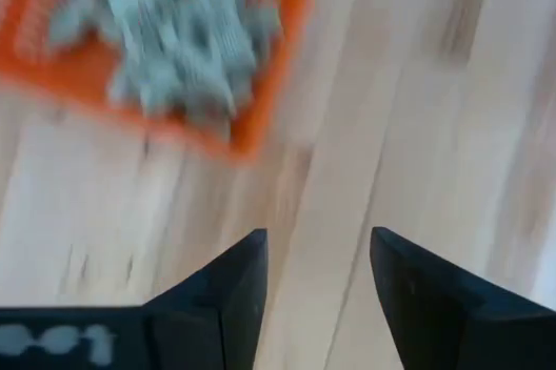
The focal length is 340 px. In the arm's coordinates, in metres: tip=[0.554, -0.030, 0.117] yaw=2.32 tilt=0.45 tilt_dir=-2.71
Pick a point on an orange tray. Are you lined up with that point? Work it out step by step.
Orange tray: at (0, 18)
Spot straight below the gripper: (283, 226)
Gap right in the image ≈ -0.148 m
Gap up in the image ≈ 0.109 m
Image right, in the arm's axes = (cos(yaw), sin(yaw)) = (cos(2.32), sin(2.32)) = (-0.681, 0.732)
Image up, in the arm's axes = (-sin(yaw), cos(yaw)) = (-0.732, -0.681)
Move = gap right × image right + gap up × image up = -0.148 × (-0.681, 0.732) + 0.109 × (-0.732, -0.681) = (0.021, -0.183) m
Goal = tip + move = (0.554, -0.030) + (0.021, -0.183) = (0.575, -0.213) m
Length of the move = √(0.021² + (-0.183)²) = 0.184 m
Lined up (within 0.02 m)? 0.184 ≥ 0.02, so no
